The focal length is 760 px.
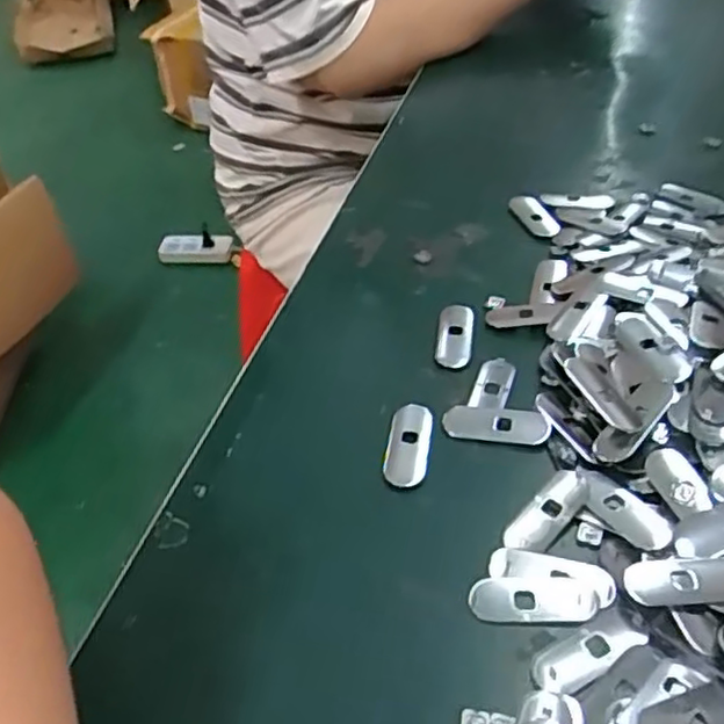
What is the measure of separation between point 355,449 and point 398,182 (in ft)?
0.80

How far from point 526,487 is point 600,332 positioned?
112mm

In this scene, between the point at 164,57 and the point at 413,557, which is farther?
the point at 164,57

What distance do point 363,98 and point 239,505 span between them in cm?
58.2

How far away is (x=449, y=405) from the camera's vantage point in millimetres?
386

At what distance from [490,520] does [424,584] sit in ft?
0.14

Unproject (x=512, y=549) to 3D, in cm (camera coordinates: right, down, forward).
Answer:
(6.4, 8.0, 32.5)

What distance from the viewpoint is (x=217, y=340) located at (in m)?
1.45

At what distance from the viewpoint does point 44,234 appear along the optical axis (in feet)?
4.13

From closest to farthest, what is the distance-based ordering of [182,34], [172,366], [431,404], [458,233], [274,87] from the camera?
[431,404] < [458,233] < [274,87] < [172,366] < [182,34]

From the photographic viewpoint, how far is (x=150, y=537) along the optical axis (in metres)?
0.35

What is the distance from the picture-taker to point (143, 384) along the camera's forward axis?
152.0cm

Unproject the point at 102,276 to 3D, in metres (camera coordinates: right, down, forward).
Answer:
(-0.561, -0.184, 1.651)

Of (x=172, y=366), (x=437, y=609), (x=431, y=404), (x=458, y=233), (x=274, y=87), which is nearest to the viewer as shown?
(x=437, y=609)

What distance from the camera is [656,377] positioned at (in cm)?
36.9

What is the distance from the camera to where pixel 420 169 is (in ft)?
1.84

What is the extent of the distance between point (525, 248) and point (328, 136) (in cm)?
43.3

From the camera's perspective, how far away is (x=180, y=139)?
205.2cm

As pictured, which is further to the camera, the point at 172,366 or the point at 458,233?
the point at 172,366

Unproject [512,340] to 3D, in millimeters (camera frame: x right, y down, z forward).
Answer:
(83, -12, 421)

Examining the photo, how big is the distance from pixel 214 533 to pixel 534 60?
1.886 feet

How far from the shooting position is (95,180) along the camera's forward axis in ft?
6.41
